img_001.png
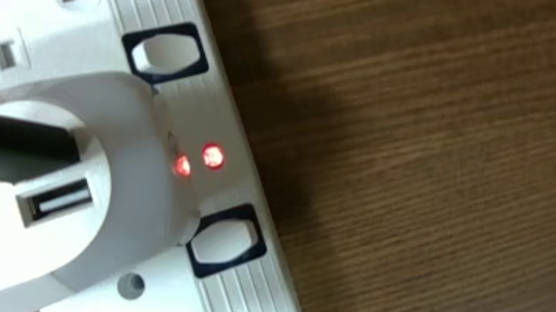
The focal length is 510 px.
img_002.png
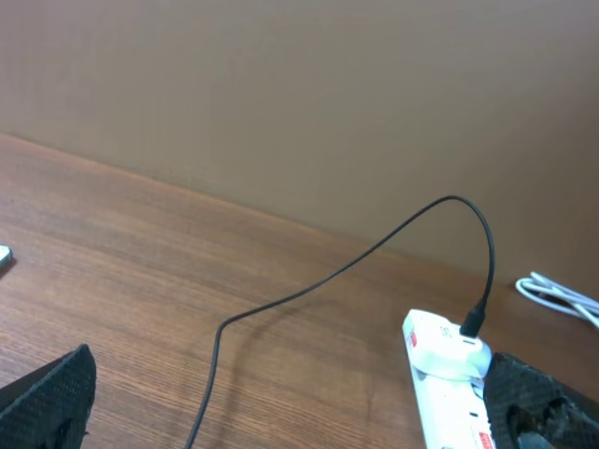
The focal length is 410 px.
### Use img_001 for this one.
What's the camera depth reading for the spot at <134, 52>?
Its depth is about 14 cm.

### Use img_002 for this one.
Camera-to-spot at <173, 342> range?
Roughly 35 cm from the viewpoint.

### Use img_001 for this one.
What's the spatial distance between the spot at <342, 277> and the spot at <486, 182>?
approx 6 cm

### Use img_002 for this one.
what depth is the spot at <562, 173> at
Estimated at 56 cm.

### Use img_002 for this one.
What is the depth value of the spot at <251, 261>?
About 49 cm from the camera.

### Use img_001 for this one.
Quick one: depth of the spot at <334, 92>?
Approximately 16 cm.

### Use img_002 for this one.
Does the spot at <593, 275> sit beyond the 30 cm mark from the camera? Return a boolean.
True

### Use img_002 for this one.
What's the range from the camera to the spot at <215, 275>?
I'd say 45 cm.

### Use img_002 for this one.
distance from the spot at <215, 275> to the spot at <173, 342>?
Estimated: 11 cm.

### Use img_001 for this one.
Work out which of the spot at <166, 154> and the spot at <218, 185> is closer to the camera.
The spot at <166, 154> is nearer the lens.

